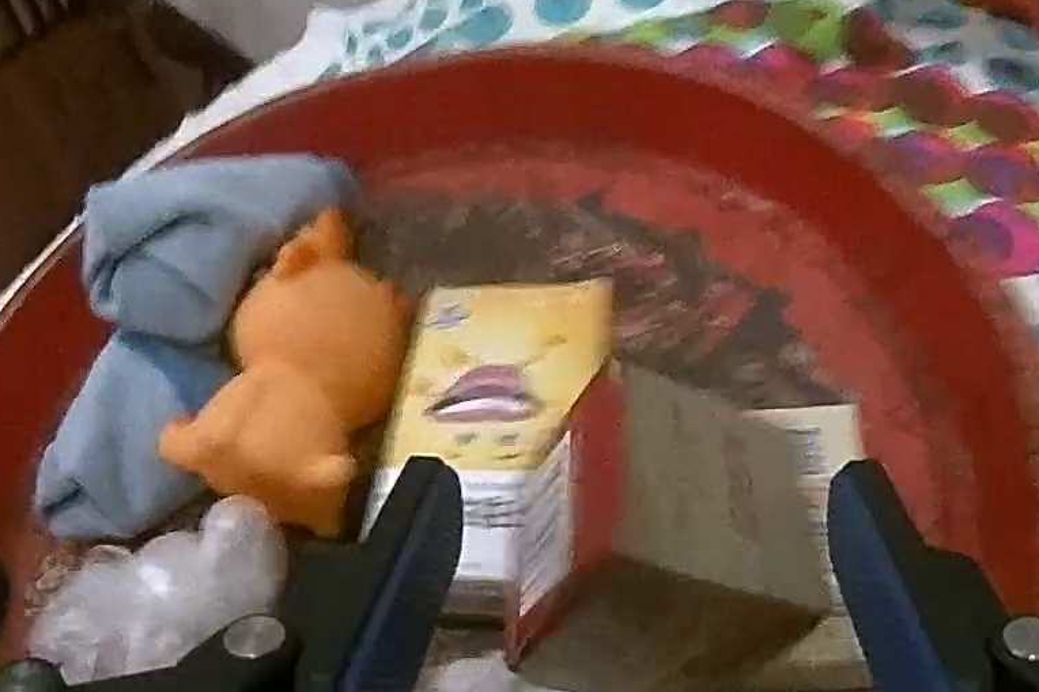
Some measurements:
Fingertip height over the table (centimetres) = 7.9
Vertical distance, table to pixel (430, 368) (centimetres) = 3.2
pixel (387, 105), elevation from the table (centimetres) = 2.5
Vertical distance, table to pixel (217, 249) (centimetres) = 6.3
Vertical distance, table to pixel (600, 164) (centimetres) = 0.0
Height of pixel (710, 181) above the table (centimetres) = 0.0
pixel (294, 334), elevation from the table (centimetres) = 4.7
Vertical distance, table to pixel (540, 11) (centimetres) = 1.6
